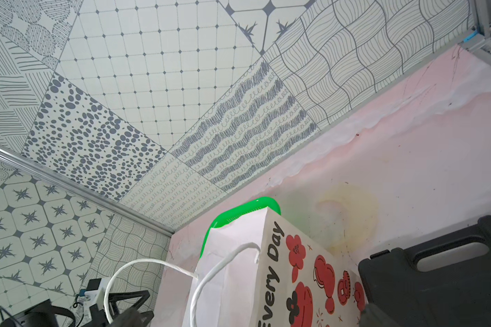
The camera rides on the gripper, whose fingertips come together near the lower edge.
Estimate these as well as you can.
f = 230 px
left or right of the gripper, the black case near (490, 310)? right
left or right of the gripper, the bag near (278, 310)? right
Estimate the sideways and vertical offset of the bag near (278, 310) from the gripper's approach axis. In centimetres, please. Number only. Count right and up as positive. (3, -13)
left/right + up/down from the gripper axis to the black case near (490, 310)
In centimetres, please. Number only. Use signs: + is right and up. (26, -13)
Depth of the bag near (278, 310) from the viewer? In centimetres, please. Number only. 24
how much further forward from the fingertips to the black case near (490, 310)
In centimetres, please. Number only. 11
